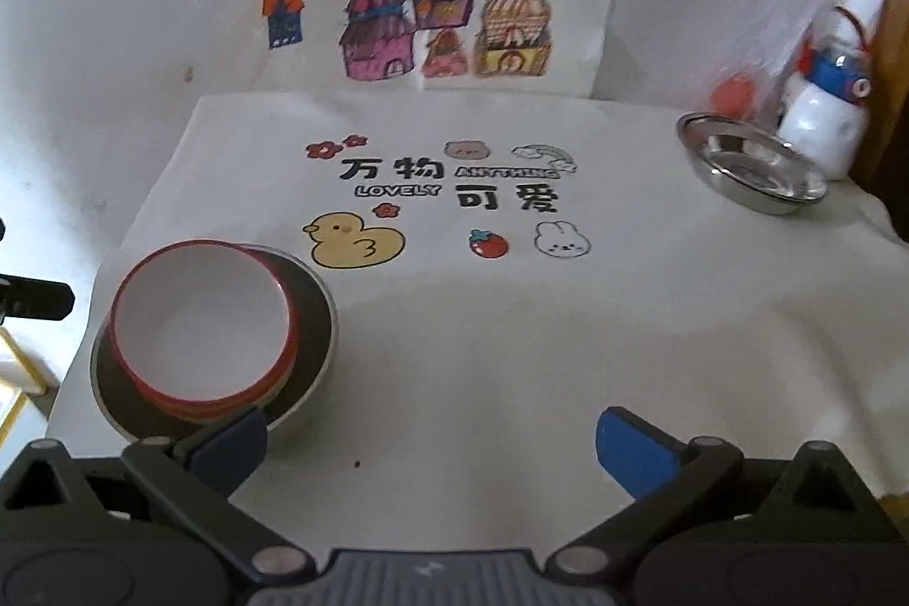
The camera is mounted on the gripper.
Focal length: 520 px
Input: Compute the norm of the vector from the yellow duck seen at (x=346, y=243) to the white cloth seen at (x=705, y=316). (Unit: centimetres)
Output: 25.3 centimetres.
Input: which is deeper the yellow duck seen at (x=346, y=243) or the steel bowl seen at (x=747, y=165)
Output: The steel bowl.
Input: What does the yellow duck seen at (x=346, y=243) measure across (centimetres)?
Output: 6.4 centimetres.
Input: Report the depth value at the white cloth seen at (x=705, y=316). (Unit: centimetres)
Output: 31.3 centimetres.
